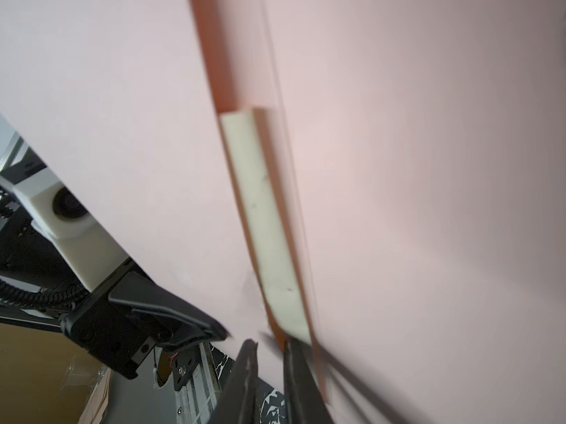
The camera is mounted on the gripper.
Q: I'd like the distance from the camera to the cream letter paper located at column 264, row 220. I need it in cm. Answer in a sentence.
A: The camera sees the cream letter paper located at column 264, row 220 at a depth of 6.1 cm.
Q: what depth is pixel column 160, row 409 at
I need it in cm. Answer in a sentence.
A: Pixel column 160, row 409 appears at a camera distance of 41.2 cm.
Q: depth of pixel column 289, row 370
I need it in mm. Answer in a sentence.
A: In this image, the depth of pixel column 289, row 370 is roughly 74 mm.
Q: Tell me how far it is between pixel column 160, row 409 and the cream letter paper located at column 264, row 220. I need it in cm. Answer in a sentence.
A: The real-world distance between pixel column 160, row 409 and the cream letter paper located at column 264, row 220 is approximately 52.7 cm.
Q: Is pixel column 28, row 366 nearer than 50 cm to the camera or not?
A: Nope
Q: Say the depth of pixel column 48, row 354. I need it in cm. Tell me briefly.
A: The depth of pixel column 48, row 354 is 67.1 cm.
